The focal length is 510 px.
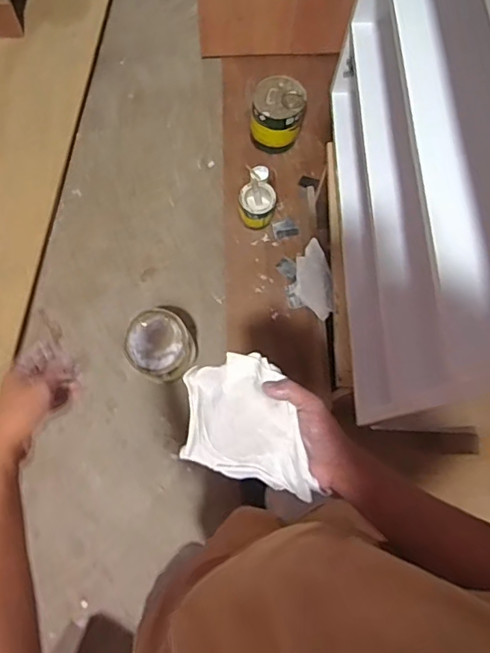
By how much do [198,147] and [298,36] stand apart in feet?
1.747

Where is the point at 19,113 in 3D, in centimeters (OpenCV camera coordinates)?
(-78.8, -73.6, 162.1)

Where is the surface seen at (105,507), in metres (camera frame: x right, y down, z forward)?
(-0.371, 0.455, 1.432)

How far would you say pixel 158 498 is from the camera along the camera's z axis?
4.775ft

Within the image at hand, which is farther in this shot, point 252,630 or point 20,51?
point 20,51

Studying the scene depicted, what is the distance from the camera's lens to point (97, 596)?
137.0 centimetres

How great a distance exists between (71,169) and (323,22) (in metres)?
0.968

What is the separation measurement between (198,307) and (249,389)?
0.983m

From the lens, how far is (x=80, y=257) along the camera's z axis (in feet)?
5.090

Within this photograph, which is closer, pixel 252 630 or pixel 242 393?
pixel 252 630

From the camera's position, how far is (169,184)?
1640 millimetres

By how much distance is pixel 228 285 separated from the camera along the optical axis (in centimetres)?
157.9

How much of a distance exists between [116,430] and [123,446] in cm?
4.5

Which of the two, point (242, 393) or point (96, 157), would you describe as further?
point (96, 157)

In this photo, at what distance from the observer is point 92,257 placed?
155.9 cm

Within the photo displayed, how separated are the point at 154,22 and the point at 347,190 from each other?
1.348m

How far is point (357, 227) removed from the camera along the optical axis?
987mm

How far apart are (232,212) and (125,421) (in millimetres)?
704

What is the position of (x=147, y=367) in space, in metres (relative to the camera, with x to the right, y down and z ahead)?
(-0.247, 0.092, 1.302)

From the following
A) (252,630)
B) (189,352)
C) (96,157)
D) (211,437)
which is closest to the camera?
(252,630)

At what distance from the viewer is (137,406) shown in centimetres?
150.4

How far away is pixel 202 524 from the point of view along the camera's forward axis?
1.429 metres

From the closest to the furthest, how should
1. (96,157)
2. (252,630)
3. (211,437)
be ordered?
(252,630) → (211,437) → (96,157)
